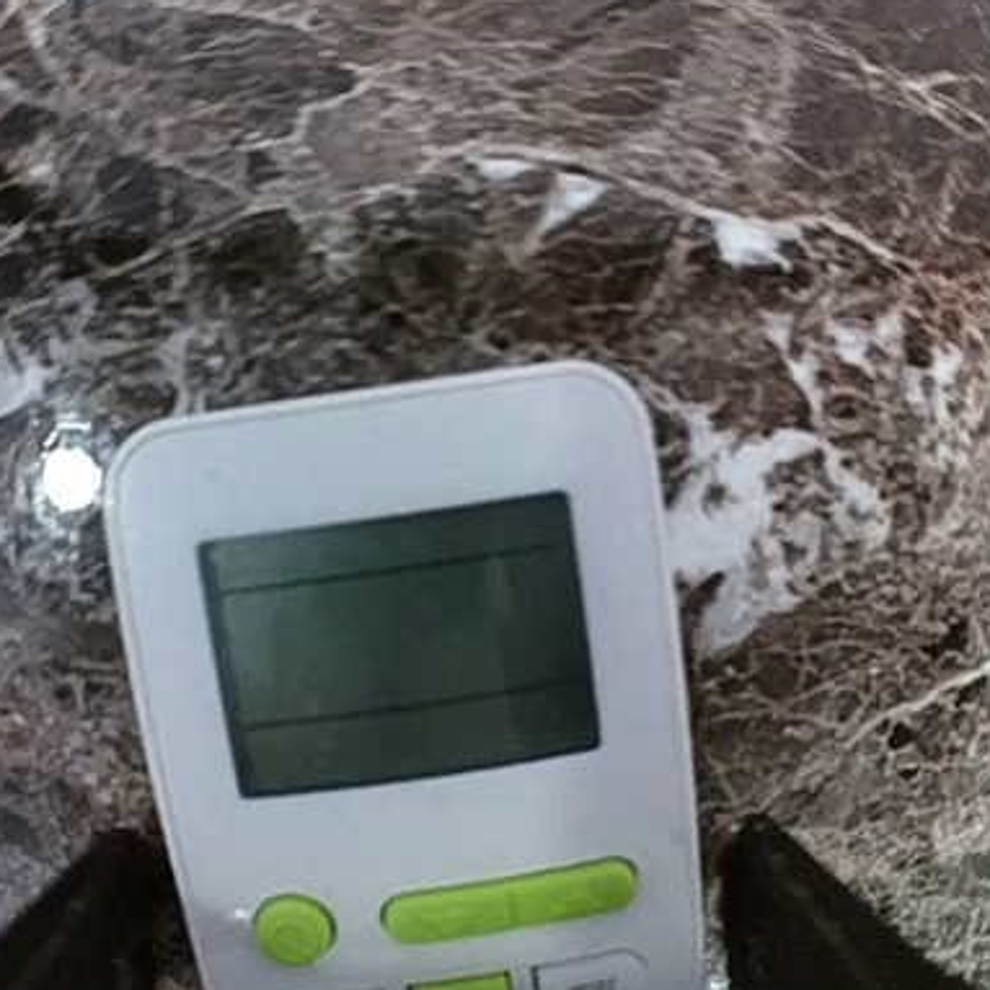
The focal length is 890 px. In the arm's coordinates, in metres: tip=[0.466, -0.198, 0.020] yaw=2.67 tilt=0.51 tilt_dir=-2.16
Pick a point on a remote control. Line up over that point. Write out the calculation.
Remote control: pixel (420, 686)
Spot straight below the gripper: (441, 874)
Error right in the image ~ -0.002 m
Error up in the image ~ 0.026 m
Image right, in the arm's axes = (cos(yaw), sin(yaw)) = (cos(2.67), sin(2.67)) = (-0.891, 0.454)
Image up, in the arm's axes = (-sin(yaw), cos(yaw)) = (-0.454, -0.891)
Move = error right * image right + error up * image up = -0.002 * (-0.891, 0.454) + 0.026 * (-0.454, -0.891) = (-0.010, -0.024) m
New position = tip + move = (0.466, -0.198) + (-0.010, -0.024) = (0.456, -0.222) m
Length of the move = sqrt((-0.010)**2 + (-0.024)**2) = 0.026 m
Lined up already (within 0.02 m)? 0.026 >= 0.02, so no
